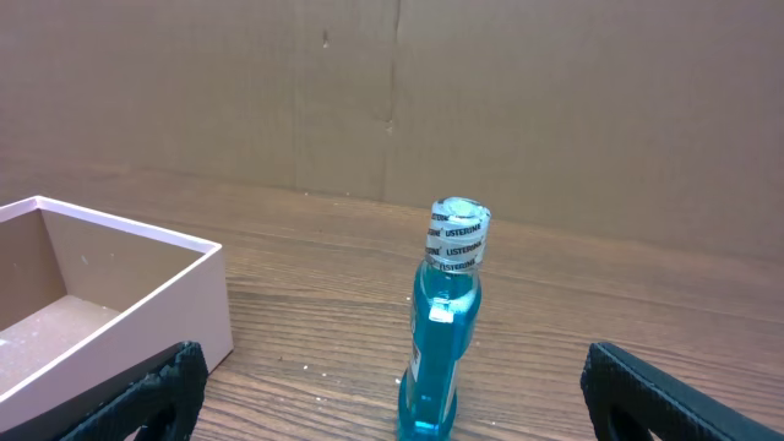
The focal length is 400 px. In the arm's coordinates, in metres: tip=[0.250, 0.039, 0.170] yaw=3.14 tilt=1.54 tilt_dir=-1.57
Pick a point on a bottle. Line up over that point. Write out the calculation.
Bottle: pixel (447, 288)
Where the gripper would land: below the image
Gap right in the image ~ 0.034 m
Gap up in the image ~ 0.099 m
Image right, in the arm's axes = (cos(yaw), sin(yaw)) = (cos(3.14), sin(3.14)) = (-1.000, 0.002)
Image up, in the arm's axes = (-sin(yaw), cos(yaw)) = (-0.002, -1.000)
Move = gap right * image right + gap up * image up = 0.034 * (-1.000, 0.002) + 0.099 * (-0.002, -1.000) = (-0.034, -0.099) m
Goal = tip + move = (0.250, 0.039) + (-0.034, -0.099) = (0.216, -0.060) m
Distance to move = sqrt((-0.034)**2 + (-0.099)**2) = 0.105 m
Lined up already (within 0.02 m)? 0.105 >= 0.02, so no
